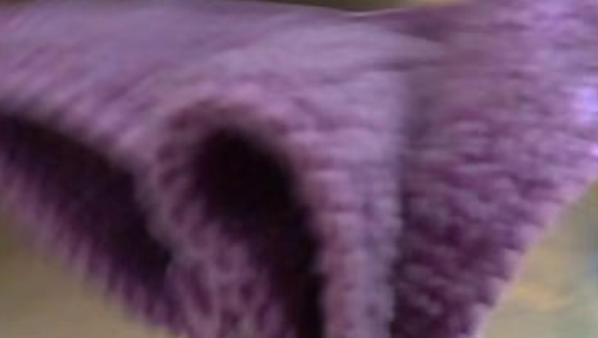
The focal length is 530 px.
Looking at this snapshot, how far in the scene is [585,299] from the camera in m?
0.446

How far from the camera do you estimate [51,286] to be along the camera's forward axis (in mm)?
125

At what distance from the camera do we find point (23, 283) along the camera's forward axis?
12.1cm

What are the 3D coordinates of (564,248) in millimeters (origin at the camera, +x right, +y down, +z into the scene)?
(201, 60, 377)

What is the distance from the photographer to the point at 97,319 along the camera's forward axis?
5.25 inches

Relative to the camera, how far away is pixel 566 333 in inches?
16.66

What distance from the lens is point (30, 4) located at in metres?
0.113

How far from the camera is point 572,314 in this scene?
1.394 ft

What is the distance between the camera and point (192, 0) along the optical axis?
11.9 cm

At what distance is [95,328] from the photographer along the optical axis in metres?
0.133
